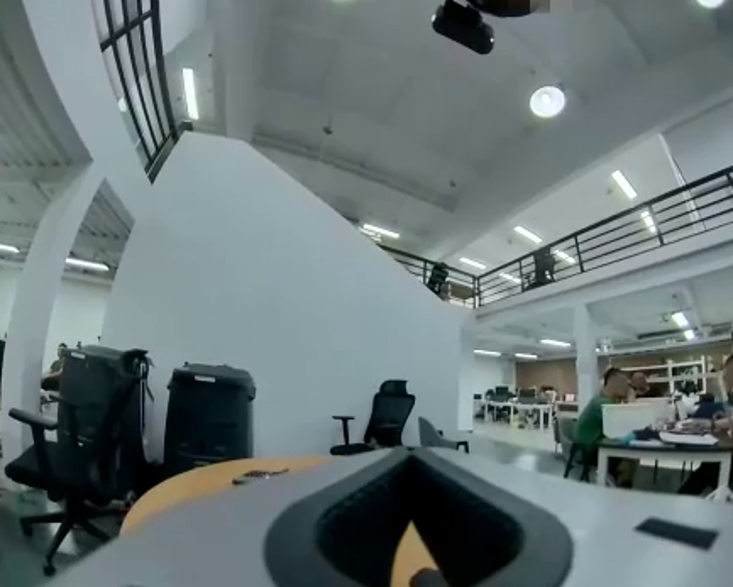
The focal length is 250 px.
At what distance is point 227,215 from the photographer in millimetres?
2456

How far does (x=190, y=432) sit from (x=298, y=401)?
1017 millimetres

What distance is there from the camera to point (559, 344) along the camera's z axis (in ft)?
18.94

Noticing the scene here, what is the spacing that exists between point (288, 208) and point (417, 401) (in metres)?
2.59

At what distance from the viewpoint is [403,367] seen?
9.134 feet

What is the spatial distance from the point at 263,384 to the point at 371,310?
1335 mm

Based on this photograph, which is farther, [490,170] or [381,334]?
[490,170]

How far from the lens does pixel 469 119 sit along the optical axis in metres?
4.25

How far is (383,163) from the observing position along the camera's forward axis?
18.889 ft

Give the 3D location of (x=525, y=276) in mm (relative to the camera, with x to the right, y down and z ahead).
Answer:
(3217, -413, 4587)

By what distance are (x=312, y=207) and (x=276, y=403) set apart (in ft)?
6.85

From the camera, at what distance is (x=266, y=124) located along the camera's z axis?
16.319ft

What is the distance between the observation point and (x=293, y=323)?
242.0 cm

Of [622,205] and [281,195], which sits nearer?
[281,195]

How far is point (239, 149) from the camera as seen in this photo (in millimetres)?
2719

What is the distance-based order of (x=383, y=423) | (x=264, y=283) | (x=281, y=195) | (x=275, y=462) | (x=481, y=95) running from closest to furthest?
(x=275, y=462) → (x=383, y=423) → (x=264, y=283) → (x=281, y=195) → (x=481, y=95)

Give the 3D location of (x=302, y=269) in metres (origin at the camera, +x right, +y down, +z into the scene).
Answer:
(-0.652, -0.243, 2.619)
